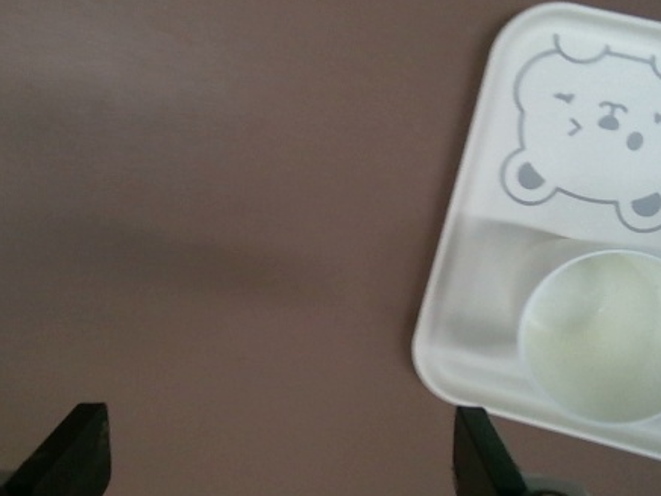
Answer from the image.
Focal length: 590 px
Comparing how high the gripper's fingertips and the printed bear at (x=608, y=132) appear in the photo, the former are lower.
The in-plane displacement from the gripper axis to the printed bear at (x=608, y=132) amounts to 16 centimeters right and 9 centimeters up.
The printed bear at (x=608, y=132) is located 24 centimeters from the end effector's fingertips.
